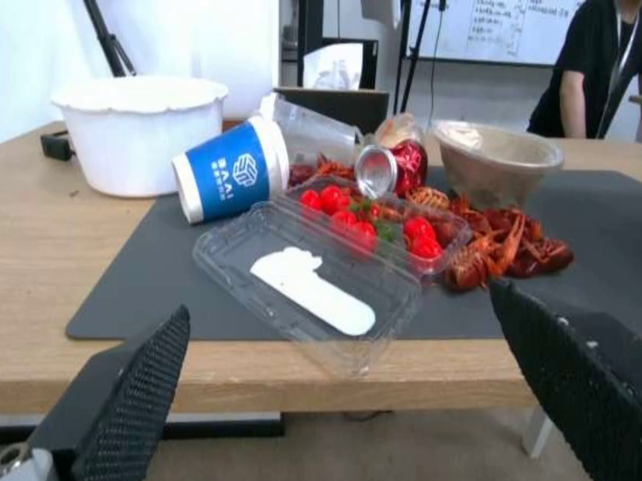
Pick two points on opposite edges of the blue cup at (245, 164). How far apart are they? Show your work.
Real size ≈ 12.2 cm
Opposite edges: (180, 196), (285, 146)
Size in pixels = √((285 - 180)² + (196 - 146)²) = 116 px
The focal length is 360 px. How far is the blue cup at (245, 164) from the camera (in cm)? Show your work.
Distance from the camera = focal length × real size / size in pixels = 360 × 12.2 / 116 = 37.9 cm
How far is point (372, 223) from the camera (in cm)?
36.8
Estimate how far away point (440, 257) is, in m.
0.299
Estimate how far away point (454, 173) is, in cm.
45.6
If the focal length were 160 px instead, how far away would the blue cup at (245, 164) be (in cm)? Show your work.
Distance from the camera = focal length × real size / size in pixels = 160 × 12.2 / 116 = 16.8 cm
